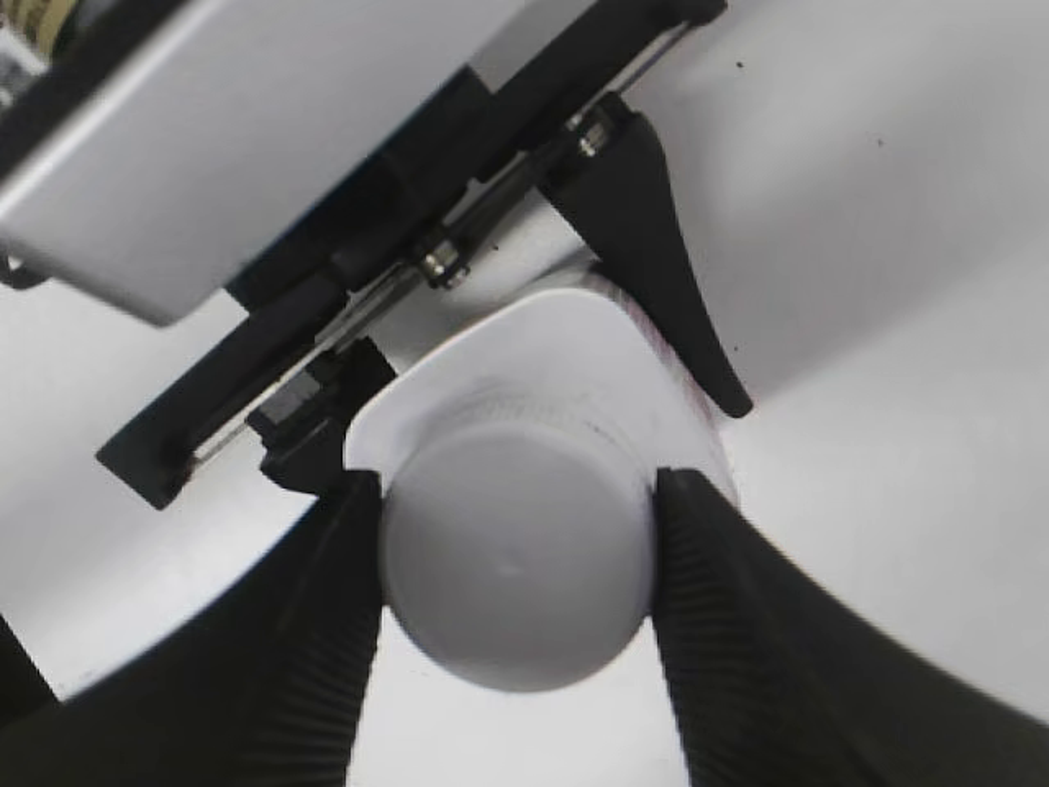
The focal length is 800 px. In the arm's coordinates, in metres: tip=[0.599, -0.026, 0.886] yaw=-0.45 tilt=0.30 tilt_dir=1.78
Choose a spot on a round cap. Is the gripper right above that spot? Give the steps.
Round cap: pixel (512, 558)
Where the gripper would land: (520, 531)
Gap right in the image ≈ 0.002 m
Gap up in the image ≈ 0.003 m
Image right, in the arm's axes = (cos(yaw), sin(yaw)) = (cos(-0.45), sin(-0.45)) = (0.900, -0.435)
Image up, in the arm's axes = (-sin(yaw), cos(yaw)) = (0.435, 0.900)
Move = gap right × image right + gap up × image up = 0.002 × (0.900, -0.435) + 0.003 × (0.435, 0.900) = (0.003, 0.002) m
Goal = tip + move = (0.599, -0.026) + (0.003, 0.002) = (0.602, -0.024) m
Distance to move = √(0.003² + 0.002²) = 0.004 m
Lined up (within 0.02 m)? 0.004 < 0.02, so yes
